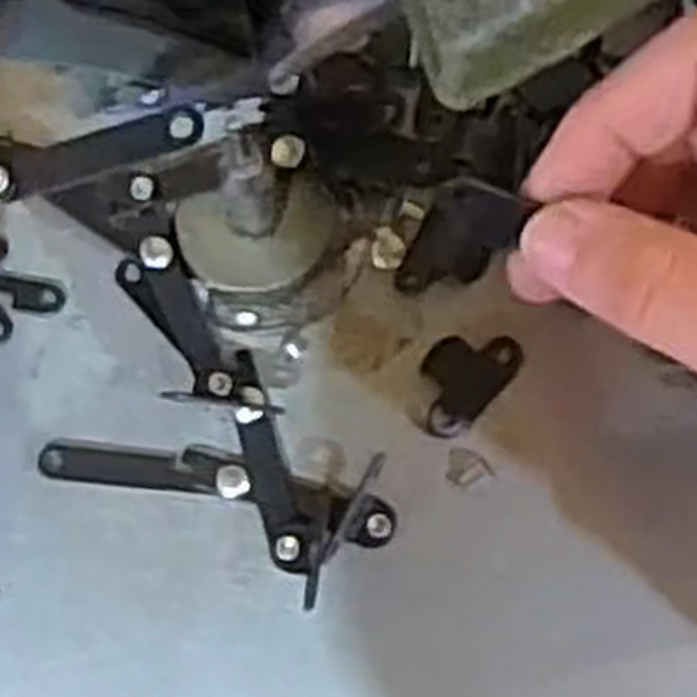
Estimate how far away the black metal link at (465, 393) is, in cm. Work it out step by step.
Edge pixels: (510, 337), (424, 429)
Actual size ≈ 3.1 cm
Apparent size = sqrt((510 - 424)^2 + (429 - 337)^2) = 126 px
Focal length ≈ 1320 px
Depth = focal length * actual size / apparent size = 1320 * 3.1 / 126 = 32.5 cm
